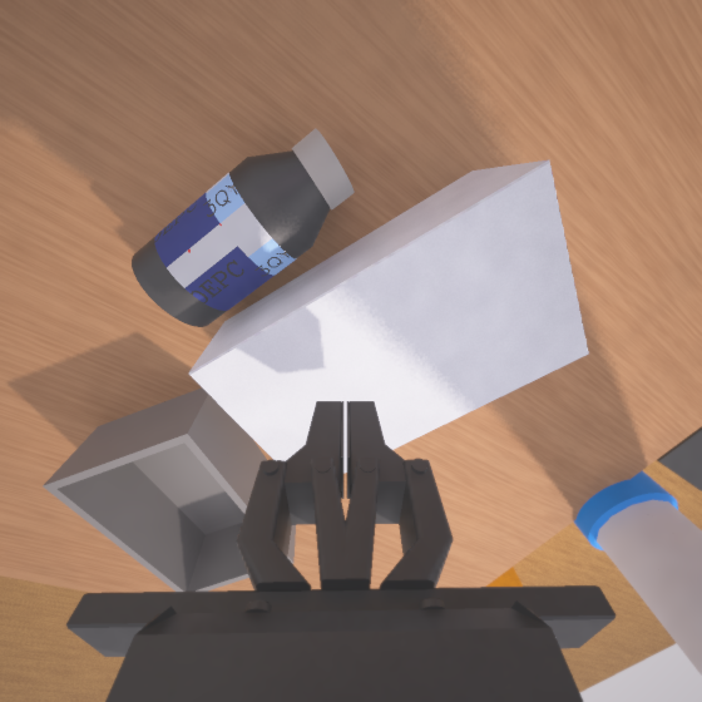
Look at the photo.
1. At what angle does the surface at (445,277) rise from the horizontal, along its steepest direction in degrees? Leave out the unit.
0
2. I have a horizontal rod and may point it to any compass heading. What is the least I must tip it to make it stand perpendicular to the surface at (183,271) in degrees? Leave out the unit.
82
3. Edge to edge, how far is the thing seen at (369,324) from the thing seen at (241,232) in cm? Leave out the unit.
0.7
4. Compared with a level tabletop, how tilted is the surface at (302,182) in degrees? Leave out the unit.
27
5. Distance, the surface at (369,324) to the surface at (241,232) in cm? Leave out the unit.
6.5
